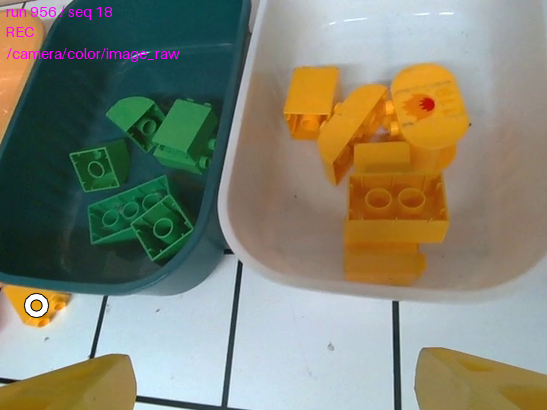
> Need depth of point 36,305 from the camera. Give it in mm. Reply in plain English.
Roughly 265 millimetres.
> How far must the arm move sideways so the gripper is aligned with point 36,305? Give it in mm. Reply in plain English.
I'd say 164 millimetres to the left.
